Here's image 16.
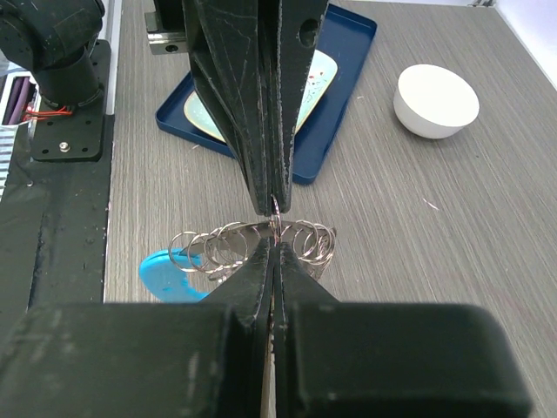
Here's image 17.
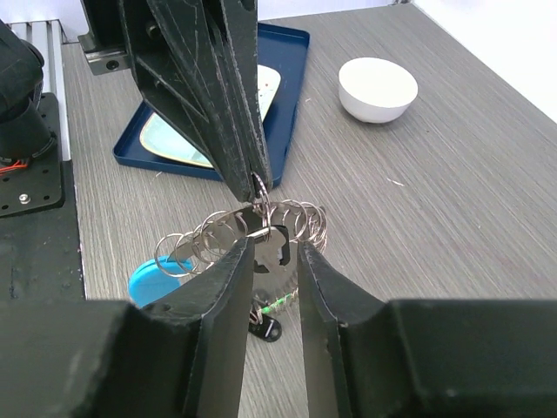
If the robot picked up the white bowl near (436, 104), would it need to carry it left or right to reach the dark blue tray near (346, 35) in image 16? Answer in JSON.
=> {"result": "left"}
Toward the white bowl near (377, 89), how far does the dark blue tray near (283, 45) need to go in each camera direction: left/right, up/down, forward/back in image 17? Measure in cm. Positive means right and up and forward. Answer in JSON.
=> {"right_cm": 14.0, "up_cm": -10.8, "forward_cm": -8.9}
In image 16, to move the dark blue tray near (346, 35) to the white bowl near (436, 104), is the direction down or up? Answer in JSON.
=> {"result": "down"}
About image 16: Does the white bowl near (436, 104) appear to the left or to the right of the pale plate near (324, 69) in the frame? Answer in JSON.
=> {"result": "right"}
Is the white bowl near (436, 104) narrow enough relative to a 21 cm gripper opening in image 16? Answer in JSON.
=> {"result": true}
